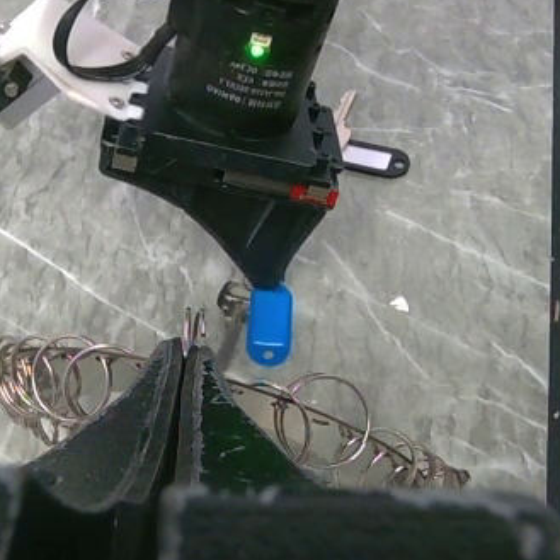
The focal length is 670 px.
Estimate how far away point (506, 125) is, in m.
0.389
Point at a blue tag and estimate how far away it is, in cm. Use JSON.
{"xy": [273, 303], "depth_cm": 34.7}
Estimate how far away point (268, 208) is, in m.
0.308
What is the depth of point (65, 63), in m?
0.256
